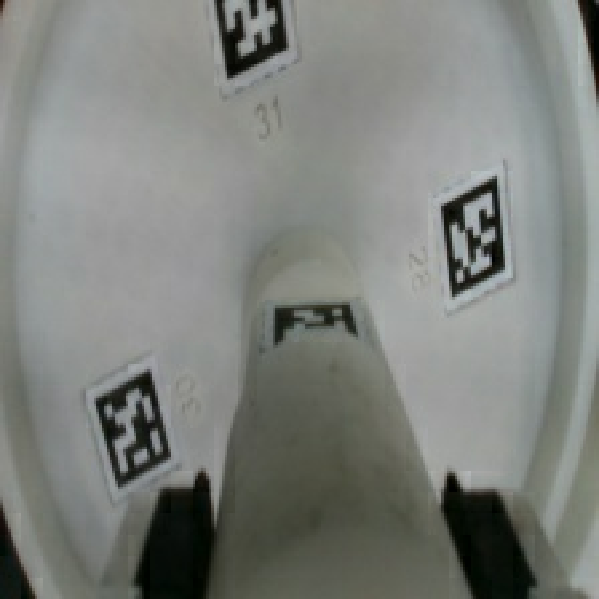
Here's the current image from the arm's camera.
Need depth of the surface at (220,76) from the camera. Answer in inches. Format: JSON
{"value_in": 5.2}
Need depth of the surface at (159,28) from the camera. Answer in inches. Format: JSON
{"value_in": 5.1}
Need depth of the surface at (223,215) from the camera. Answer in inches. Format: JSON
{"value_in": 5.5}
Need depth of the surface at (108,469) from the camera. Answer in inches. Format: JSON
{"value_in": 5.9}
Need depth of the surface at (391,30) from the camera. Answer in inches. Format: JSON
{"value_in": 5.3}
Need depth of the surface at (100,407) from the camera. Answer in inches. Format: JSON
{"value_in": 5.7}
